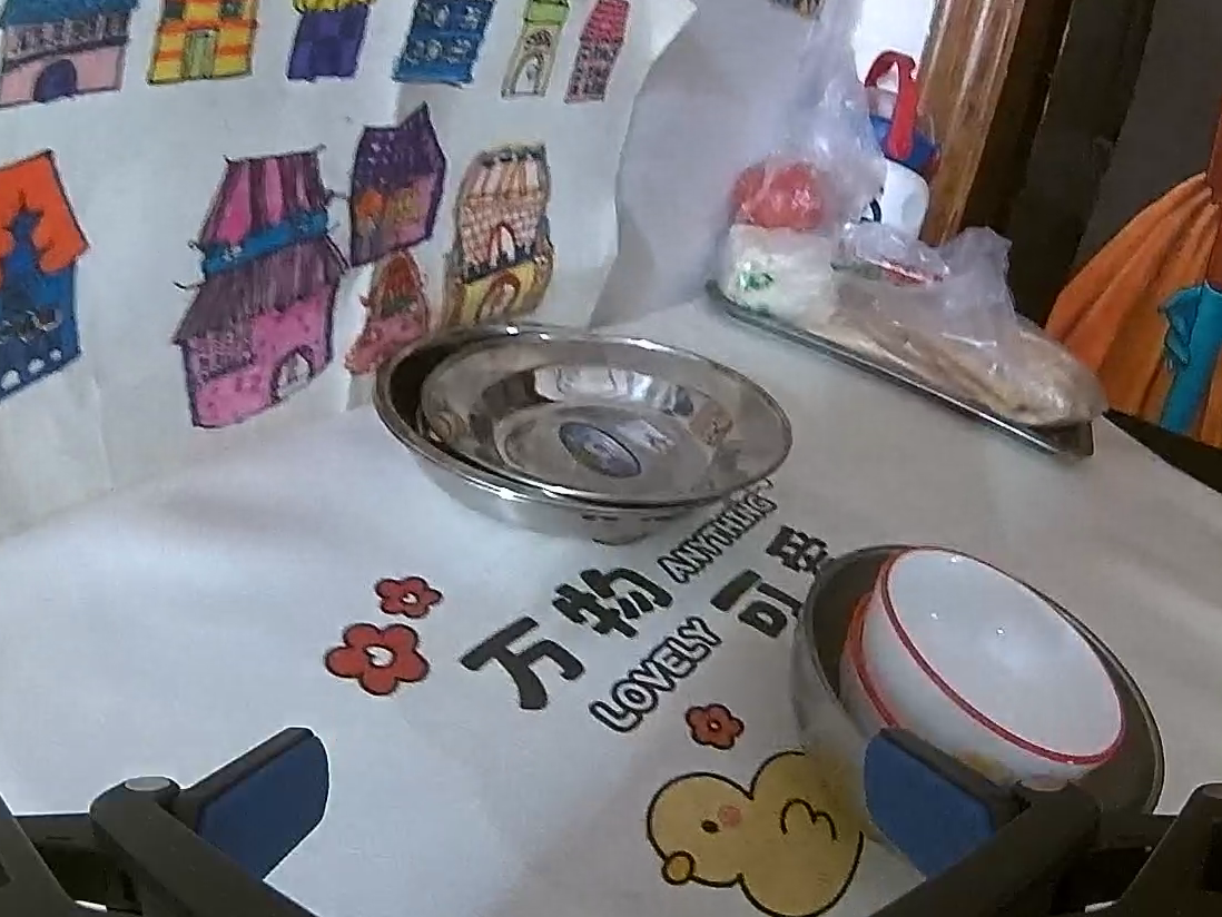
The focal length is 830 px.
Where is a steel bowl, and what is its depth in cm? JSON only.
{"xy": [571, 414], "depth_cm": 38.8}
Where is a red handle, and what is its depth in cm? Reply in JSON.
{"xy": [898, 147], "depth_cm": 57.7}
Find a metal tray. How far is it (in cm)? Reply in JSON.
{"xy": [1072, 439], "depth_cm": 51.4}
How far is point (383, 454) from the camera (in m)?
0.34
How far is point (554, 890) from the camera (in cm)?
19.8
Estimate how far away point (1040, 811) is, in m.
0.08
